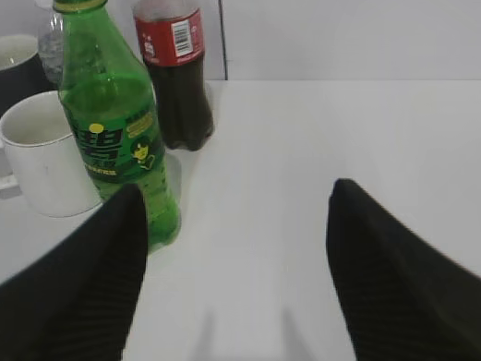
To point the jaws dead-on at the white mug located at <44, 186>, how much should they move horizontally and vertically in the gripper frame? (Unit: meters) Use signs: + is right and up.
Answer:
[-0.17, -0.14]
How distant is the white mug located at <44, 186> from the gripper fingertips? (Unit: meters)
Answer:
0.33
